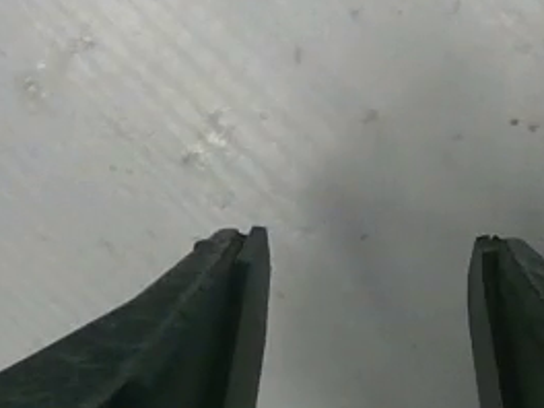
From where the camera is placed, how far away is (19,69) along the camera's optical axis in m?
0.20

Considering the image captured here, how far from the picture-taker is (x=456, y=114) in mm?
179

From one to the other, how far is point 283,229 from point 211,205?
16 mm

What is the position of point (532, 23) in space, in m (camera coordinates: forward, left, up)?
(0.172, -0.052, 0.036)

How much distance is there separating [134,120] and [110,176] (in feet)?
0.04

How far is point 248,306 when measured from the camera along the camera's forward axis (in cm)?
15.1

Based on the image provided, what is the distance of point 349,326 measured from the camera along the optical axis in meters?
0.19

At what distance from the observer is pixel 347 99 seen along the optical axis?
183 millimetres

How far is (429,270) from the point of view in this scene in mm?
186

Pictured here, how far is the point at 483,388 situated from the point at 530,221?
35 mm

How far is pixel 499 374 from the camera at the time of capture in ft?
0.43

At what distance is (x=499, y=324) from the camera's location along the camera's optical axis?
132mm

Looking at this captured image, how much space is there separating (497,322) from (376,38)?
69mm

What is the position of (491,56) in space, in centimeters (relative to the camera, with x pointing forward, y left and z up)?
(17.5, -4.4, 3.0)

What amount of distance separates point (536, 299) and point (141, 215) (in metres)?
0.11

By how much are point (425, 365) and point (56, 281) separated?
82 millimetres

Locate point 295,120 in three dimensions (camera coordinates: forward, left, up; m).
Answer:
(0.185, -0.005, 0.017)

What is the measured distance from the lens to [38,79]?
0.19 m
